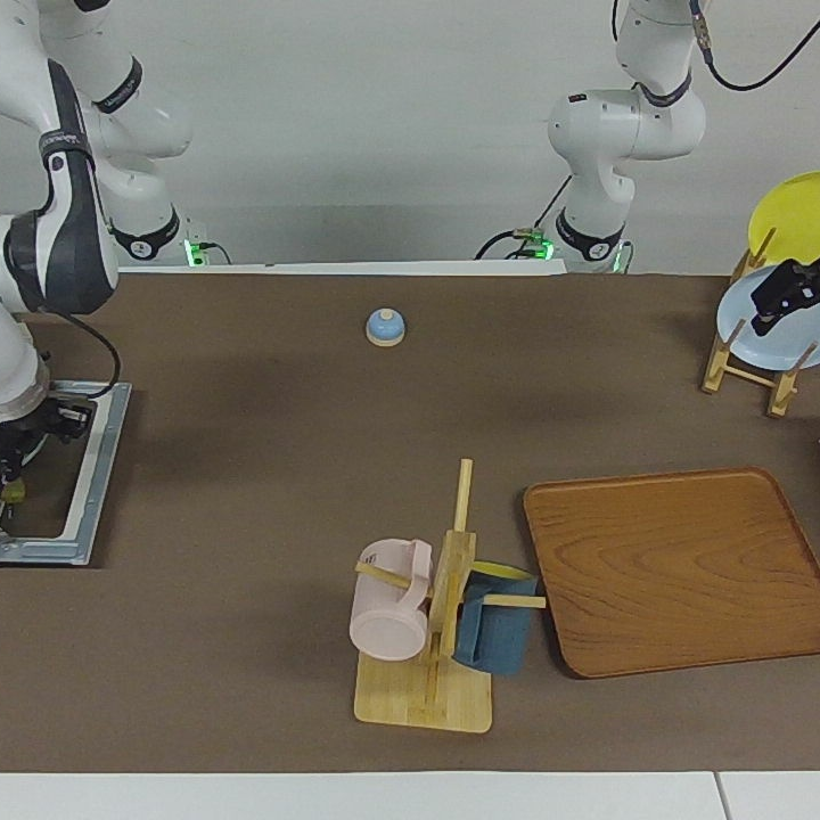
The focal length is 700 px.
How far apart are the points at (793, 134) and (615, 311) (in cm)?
100.9
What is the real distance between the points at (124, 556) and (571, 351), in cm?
74.9
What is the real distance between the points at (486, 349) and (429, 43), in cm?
81.0
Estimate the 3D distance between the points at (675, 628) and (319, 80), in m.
1.351
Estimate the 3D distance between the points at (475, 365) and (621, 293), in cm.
31.0
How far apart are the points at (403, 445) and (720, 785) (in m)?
0.561
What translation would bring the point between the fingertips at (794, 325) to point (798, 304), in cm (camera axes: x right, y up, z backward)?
-3.6, 1.3, 6.5
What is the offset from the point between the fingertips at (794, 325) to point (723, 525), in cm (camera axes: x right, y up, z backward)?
2.4, -25.2, -19.8
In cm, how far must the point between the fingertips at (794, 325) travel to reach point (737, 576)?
34.9
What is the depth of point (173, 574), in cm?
91.7
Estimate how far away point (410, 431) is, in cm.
105.3
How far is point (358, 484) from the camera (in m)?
0.999
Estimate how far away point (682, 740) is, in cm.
80.5
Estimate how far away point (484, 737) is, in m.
0.805
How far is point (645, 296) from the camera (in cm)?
121.7
